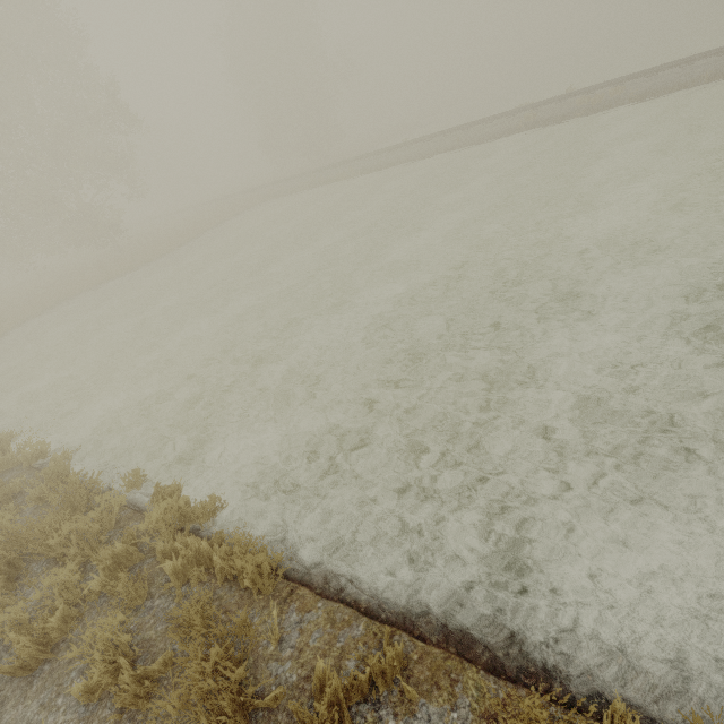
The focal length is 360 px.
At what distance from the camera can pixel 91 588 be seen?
3.81 metres

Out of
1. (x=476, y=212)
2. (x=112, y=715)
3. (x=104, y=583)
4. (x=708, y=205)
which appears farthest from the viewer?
(x=476, y=212)

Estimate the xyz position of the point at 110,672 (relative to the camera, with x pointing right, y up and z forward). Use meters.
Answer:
(-2.22, -2.74, 3.19)

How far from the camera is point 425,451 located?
5.04 m

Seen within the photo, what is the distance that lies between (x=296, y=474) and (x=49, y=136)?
106 ft

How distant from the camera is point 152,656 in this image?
3.37 meters

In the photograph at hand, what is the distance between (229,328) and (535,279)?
8.56 metres

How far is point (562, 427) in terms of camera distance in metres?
4.71

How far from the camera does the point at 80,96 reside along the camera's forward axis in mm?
26047

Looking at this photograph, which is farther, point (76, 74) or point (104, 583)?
point (76, 74)

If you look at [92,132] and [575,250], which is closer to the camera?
[575,250]

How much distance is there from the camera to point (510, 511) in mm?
4004

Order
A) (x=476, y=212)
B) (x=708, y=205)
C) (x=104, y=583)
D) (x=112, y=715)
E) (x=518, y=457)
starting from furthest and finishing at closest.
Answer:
(x=476, y=212)
(x=708, y=205)
(x=518, y=457)
(x=104, y=583)
(x=112, y=715)

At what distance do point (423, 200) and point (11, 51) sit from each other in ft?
79.5

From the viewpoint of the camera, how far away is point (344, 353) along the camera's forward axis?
7855 mm

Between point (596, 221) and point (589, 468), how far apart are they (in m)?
8.20

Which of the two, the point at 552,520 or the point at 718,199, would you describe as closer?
the point at 552,520

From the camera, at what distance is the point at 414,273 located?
10297 millimetres

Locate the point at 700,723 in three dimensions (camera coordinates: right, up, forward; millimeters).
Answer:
(1826, -1948, 1951)

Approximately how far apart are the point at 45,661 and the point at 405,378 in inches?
221
